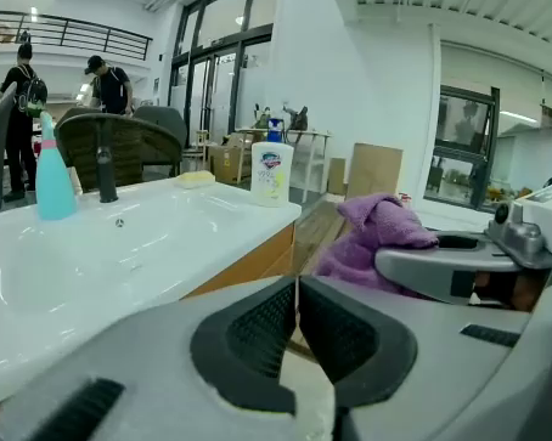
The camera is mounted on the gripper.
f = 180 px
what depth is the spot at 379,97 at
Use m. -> roughly 1.70 m
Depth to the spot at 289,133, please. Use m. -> roughly 1.75 m
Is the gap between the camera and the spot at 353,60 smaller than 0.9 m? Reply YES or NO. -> NO
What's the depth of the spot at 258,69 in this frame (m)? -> roughly 2.61 m
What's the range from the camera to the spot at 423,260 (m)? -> roughly 0.10 m
